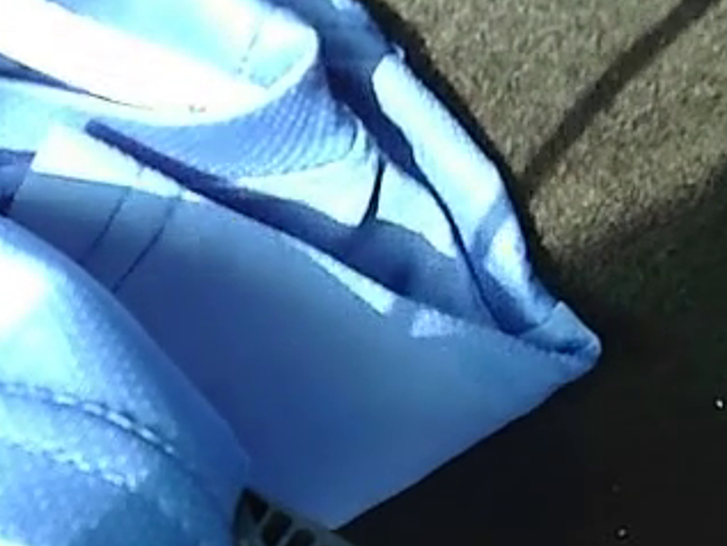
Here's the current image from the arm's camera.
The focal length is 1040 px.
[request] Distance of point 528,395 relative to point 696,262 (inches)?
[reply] approx 1.3in
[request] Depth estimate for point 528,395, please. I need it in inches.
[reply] Estimated at 6.9in.
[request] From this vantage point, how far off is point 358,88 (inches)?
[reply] 6.1in from the camera.
